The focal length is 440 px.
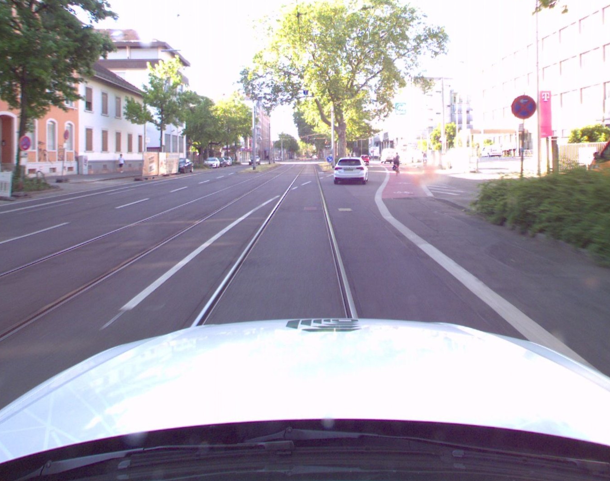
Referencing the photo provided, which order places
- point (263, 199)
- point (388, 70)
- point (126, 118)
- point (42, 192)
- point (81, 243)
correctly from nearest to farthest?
point (81, 243), point (263, 199), point (42, 192), point (126, 118), point (388, 70)

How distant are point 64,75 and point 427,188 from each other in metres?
19.6

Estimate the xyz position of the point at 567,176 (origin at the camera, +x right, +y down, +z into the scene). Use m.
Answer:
(4.76, -1.15, 7.77)

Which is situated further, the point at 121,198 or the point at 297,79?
the point at 297,79

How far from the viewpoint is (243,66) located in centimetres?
5031

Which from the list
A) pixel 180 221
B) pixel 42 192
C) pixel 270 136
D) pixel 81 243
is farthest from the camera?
pixel 270 136

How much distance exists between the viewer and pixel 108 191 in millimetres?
21352

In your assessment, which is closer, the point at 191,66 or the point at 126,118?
the point at 126,118

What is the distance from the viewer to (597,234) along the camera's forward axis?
6450mm

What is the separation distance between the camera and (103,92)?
36706 millimetres

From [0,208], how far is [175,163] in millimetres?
24733

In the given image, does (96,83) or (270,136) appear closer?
(96,83)

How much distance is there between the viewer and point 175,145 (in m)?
59.6

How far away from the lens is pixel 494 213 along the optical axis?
1003 cm

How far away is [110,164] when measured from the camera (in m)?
39.2

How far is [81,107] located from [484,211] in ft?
107

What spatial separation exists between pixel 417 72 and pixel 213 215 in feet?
144

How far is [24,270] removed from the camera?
20.8 ft

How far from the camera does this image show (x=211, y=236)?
8.66 meters

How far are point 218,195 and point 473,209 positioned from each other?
32.4 ft

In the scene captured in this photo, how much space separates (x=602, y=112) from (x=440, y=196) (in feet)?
166

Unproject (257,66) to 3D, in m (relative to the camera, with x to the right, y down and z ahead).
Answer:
(-5.29, -19.09, 46.62)

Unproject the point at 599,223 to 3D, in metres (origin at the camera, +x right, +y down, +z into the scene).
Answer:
(4.41, -0.27, 6.55)
